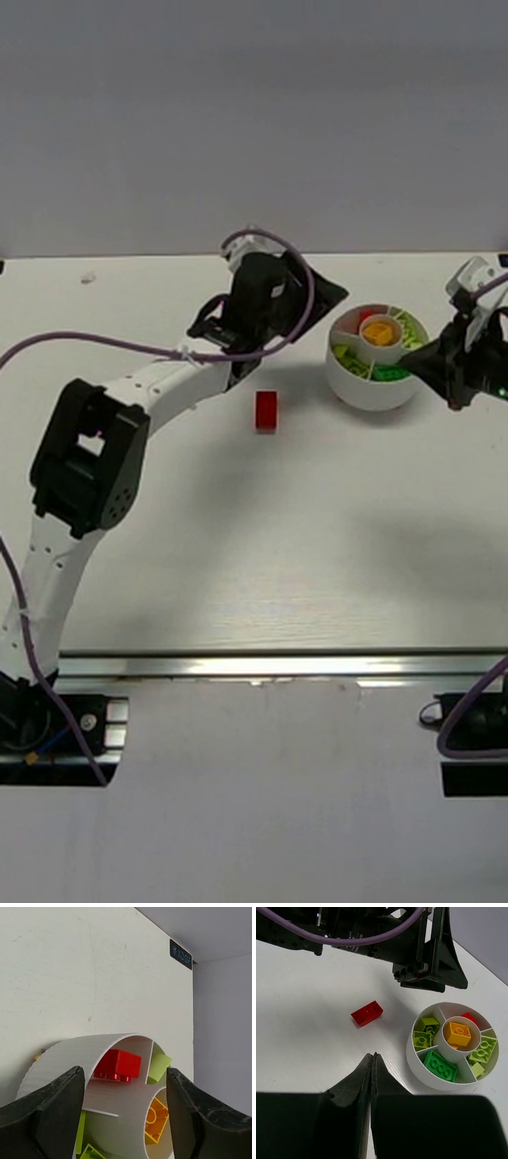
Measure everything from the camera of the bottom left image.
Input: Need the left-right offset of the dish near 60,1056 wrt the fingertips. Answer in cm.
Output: 5.4 left
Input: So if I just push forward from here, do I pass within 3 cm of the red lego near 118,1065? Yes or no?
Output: no
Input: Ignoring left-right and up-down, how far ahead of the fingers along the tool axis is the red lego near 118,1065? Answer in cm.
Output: 3.4
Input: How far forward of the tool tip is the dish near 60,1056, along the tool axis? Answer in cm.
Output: 4.0
